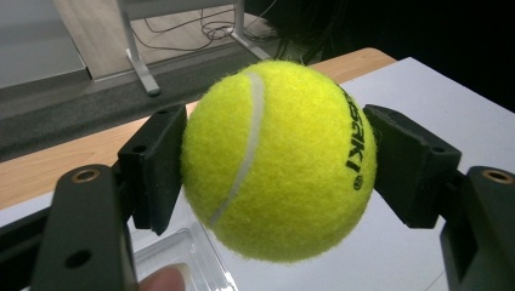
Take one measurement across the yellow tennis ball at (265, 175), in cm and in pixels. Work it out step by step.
Actual span ~ 5.2 cm
Opposite edges: (215, 233), (342, 89)
Apparent span = sqrt((342 - 215)**2 + (233 - 89)**2) = 192 px
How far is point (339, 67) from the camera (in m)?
0.581
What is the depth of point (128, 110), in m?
1.421
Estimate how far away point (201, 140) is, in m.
0.070
